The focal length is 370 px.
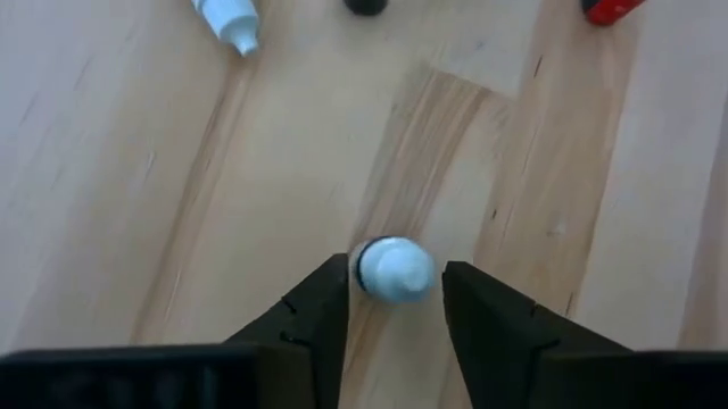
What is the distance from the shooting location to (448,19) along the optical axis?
0.447 ft

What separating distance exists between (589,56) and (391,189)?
0.316 ft

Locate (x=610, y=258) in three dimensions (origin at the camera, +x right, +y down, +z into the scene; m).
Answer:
(0.092, 0.019, 0.138)

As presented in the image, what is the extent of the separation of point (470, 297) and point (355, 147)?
6.6 cm

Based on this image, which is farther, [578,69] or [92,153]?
[578,69]

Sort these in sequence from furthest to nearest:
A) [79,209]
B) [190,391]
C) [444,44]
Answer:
[444,44], [79,209], [190,391]

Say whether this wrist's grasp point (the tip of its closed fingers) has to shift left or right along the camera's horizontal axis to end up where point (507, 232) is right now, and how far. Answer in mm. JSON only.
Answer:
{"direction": "right", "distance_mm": 41}

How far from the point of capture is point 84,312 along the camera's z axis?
112mm

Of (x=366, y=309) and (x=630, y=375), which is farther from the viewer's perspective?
(x=366, y=309)

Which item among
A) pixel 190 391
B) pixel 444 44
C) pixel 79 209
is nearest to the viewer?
pixel 190 391

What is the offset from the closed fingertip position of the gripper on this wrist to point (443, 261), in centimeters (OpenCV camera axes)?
(1.6, 0.0, 1.9)

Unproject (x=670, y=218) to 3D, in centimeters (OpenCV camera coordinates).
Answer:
(11.9, 0.4, 14.2)

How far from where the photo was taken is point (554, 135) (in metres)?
0.138

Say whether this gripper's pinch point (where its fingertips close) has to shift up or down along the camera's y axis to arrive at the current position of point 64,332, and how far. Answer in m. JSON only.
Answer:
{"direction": "down", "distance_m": 0.019}

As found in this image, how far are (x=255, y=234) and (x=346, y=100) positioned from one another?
0.182ft

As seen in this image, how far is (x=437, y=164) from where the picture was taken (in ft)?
0.431

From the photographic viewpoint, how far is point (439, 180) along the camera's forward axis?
0.430 ft

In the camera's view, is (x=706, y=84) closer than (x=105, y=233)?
No

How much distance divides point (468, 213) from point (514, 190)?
0.066 ft

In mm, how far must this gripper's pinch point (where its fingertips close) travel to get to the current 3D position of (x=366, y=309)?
23

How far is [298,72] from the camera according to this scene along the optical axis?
12.7cm

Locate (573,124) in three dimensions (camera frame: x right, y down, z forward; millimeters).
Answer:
(79, -32, 140)

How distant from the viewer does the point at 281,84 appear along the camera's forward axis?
0.413 feet

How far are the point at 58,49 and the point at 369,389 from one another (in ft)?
0.490

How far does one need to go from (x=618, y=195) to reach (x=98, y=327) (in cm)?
18.6

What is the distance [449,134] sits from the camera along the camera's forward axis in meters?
0.133

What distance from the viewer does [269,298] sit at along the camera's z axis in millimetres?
120
